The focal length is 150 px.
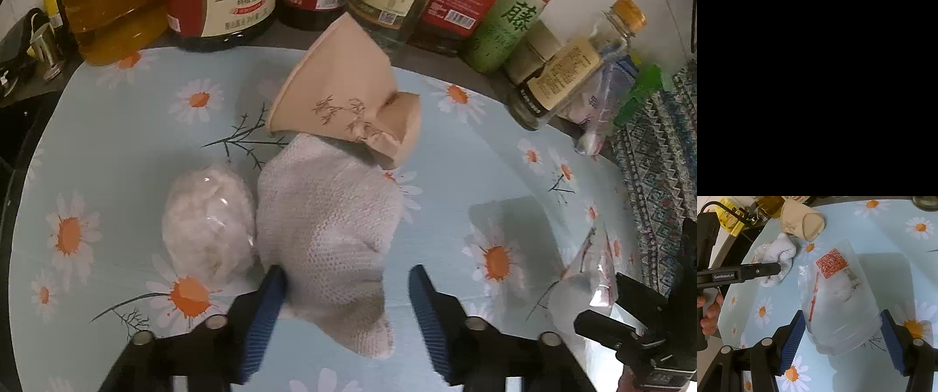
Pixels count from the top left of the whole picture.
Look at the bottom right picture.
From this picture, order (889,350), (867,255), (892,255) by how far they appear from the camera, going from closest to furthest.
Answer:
(889,350) → (892,255) → (867,255)

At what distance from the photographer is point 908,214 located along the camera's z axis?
15.8cm

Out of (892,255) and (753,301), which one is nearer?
(892,255)

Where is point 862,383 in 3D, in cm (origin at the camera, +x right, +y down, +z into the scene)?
(4.1, 9.2, 12.6)

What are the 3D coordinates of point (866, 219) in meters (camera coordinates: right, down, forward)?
(0.074, -0.115, 0.201)

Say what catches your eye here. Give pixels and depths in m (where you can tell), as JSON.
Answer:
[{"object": "tap", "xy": [722, 207], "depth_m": 0.550}, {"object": "clear plastic cup", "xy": [838, 300]}, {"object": "cloth", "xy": [780, 254], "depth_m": 0.231}]

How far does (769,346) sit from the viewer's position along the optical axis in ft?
0.26

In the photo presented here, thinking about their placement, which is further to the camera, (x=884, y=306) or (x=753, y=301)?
(x=753, y=301)

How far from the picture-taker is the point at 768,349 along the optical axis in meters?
0.08

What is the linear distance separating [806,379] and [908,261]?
18.7 centimetres

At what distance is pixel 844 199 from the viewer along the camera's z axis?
25.8cm

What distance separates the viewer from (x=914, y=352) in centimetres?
6.4

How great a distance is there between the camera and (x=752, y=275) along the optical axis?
187 mm

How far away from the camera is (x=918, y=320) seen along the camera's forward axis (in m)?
0.12

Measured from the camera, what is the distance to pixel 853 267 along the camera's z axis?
9.9 cm

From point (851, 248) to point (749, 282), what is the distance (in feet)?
1.04

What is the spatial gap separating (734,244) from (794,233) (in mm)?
688

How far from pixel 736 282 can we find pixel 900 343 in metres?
0.18
